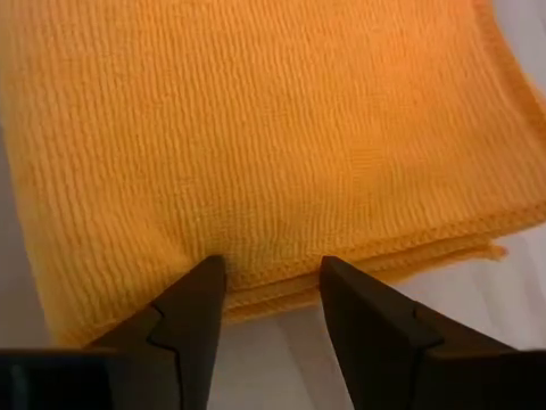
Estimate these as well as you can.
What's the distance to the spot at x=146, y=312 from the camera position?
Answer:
About 0.068 m
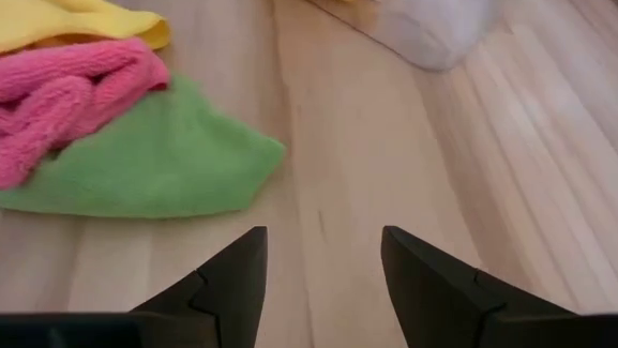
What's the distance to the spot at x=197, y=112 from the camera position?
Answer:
About 0.227 m
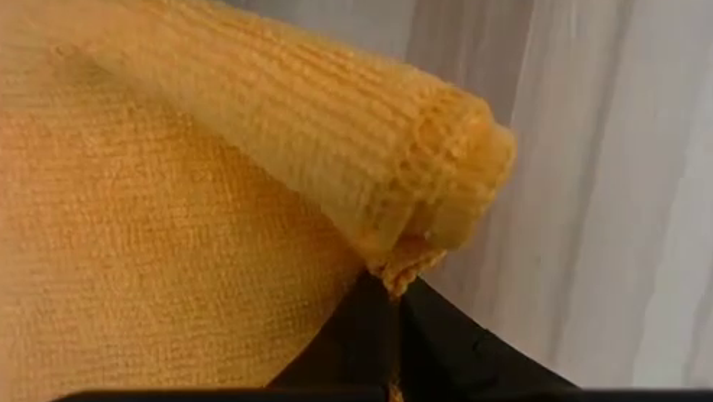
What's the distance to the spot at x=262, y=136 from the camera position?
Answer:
About 0.087 m
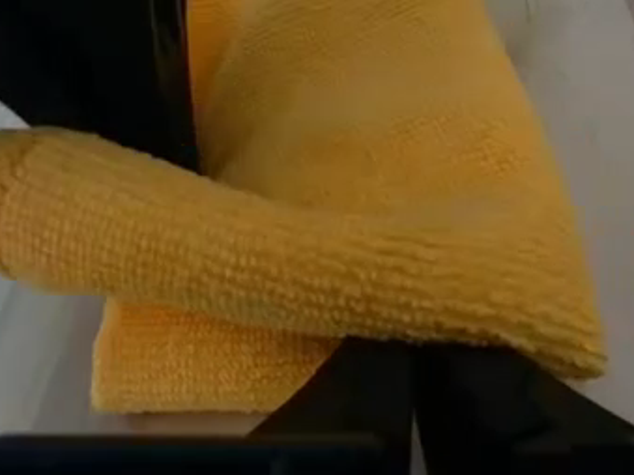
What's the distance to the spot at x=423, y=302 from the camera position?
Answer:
About 0.087 m
